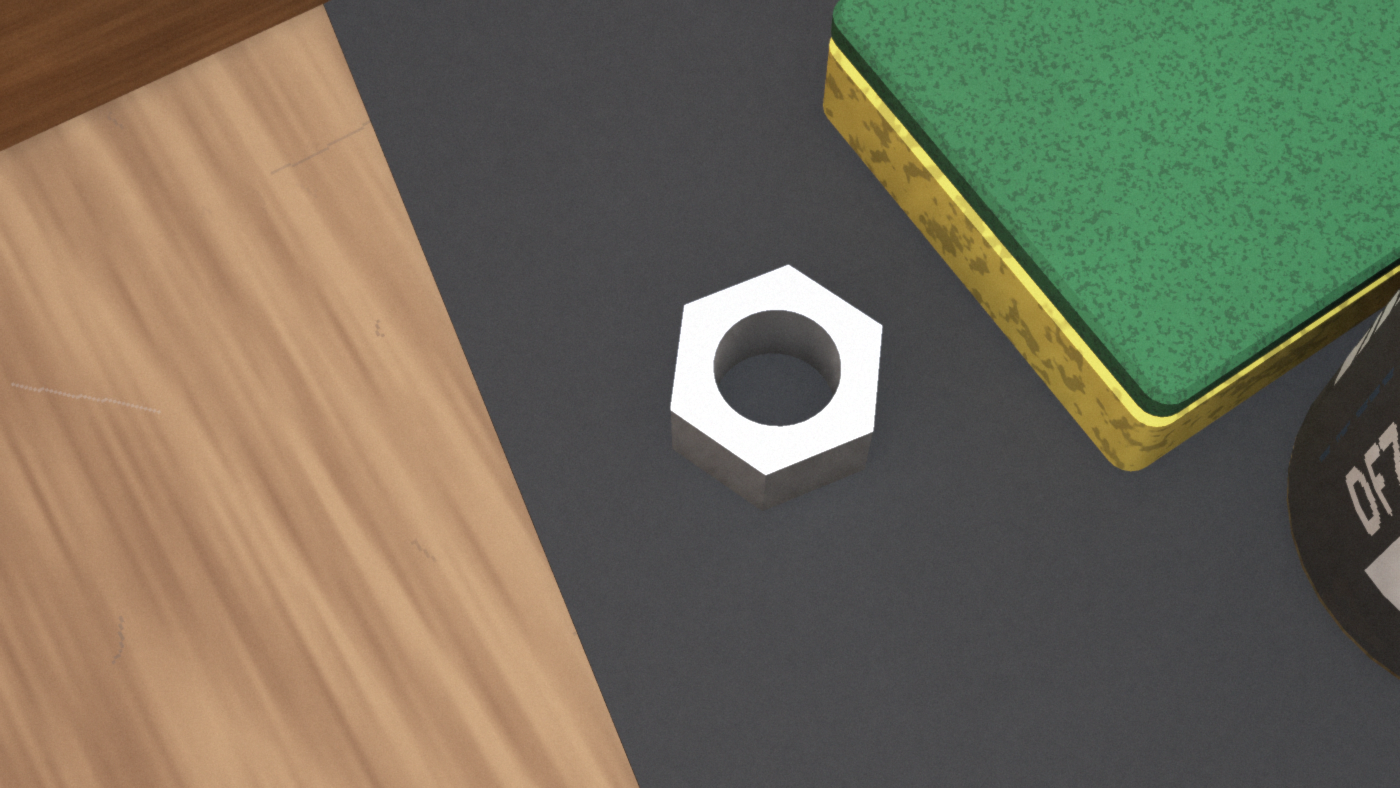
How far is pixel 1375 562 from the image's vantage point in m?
0.218

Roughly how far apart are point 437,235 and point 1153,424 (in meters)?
0.101

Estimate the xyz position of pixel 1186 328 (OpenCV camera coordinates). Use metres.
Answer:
(0.059, -0.008, 0.227)

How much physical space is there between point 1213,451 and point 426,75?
12.3 centimetres

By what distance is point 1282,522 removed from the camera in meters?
0.244

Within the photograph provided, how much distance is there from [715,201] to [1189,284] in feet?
0.225

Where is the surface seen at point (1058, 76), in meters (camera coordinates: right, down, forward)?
(0.047, -0.041, 0.242)

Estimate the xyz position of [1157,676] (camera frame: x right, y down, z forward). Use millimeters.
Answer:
(58, 36, 236)

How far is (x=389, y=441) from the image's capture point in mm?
252

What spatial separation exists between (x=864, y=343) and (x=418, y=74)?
8.1cm

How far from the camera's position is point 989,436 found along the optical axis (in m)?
0.249

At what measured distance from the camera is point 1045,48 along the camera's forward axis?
0.800ft

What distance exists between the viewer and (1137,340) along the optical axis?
0.744ft

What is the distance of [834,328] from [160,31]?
105 mm

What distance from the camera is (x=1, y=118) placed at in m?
0.261

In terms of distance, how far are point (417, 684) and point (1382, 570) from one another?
11.9cm

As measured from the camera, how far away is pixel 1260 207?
234 millimetres

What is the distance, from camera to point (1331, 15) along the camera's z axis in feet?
0.806
